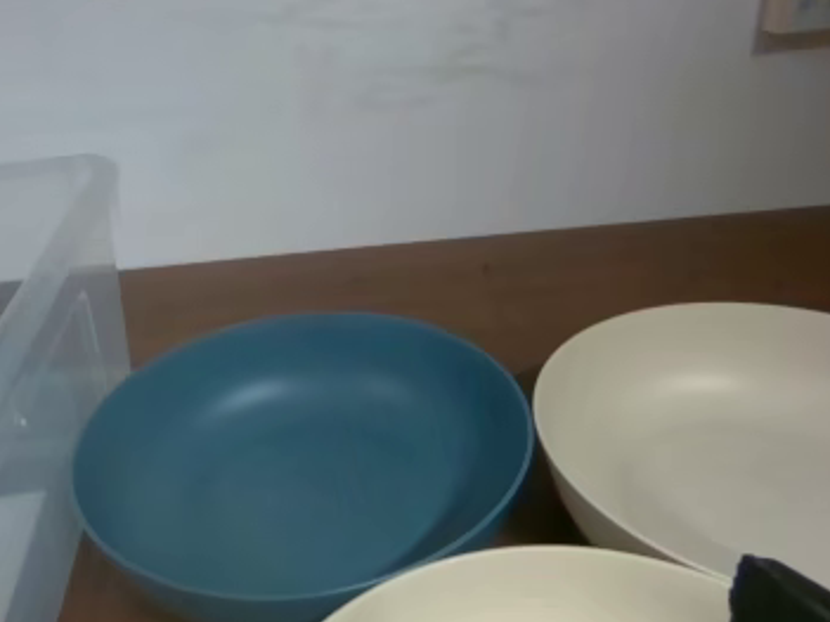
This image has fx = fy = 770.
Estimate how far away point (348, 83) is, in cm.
56.1
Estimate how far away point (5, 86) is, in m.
0.558
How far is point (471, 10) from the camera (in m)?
0.538
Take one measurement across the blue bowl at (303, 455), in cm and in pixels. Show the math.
Physical size ~ 19.4 cm
Opposite edges: (108, 554), (499, 364)
Apparent size = sqrt((499 - 108)**2 + (554 - 364)**2) = 435 px
